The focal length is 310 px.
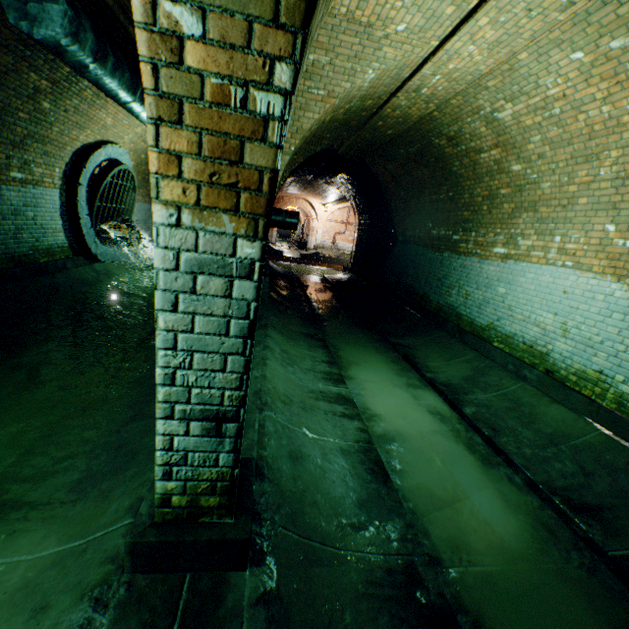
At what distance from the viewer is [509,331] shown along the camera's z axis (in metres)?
5.83

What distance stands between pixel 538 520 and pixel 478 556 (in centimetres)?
94

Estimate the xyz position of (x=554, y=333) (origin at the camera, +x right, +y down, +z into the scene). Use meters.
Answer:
(3.77, 0.30, 4.93)

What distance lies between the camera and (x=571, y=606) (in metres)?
2.30

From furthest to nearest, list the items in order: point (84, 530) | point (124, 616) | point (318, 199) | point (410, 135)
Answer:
point (318, 199)
point (410, 135)
point (84, 530)
point (124, 616)

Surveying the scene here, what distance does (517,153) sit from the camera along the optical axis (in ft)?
17.5

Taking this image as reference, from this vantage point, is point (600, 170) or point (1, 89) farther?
point (1, 89)

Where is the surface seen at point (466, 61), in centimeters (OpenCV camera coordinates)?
(197, -329, 409)

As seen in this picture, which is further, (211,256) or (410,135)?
(410,135)

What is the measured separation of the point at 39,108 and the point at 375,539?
9009mm

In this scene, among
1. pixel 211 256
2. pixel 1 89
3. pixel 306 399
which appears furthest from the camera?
pixel 1 89

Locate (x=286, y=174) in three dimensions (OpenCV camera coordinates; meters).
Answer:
(-0.90, -4.50, 10.10)

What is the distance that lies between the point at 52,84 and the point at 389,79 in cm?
625

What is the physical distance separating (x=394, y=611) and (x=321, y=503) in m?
0.81

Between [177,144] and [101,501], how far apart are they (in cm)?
242

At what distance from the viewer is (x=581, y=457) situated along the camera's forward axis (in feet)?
12.2

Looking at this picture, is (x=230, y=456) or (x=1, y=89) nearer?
(x=230, y=456)

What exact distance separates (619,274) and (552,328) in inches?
46.0

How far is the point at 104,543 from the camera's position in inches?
72.4

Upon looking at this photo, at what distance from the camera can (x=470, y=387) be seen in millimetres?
5371

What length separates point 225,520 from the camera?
5.82ft

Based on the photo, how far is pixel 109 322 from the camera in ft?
20.4

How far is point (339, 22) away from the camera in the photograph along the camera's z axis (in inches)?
152
